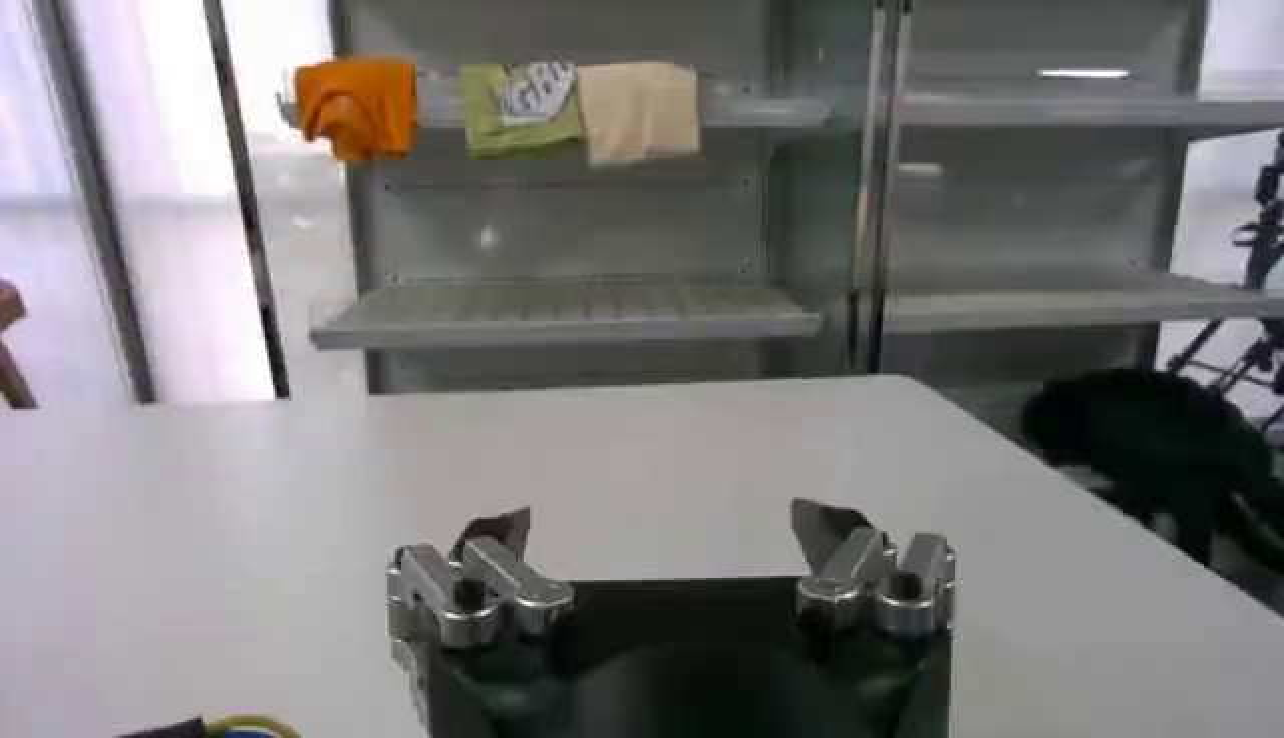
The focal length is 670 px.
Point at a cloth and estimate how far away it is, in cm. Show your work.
Location: (354, 93)
Edges: (300, 112), (417, 107)
Span in the image = √((417 − 300)² + (112 − 107)²) = 117 px
True span ≈ 17.9 cm
Distance = focal length × true span ÷ span in the image = 670 × 17.9 ÷ 117 = 102.5 cm
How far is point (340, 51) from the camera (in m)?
1.374
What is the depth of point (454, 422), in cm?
57.0
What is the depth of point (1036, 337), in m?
1.639
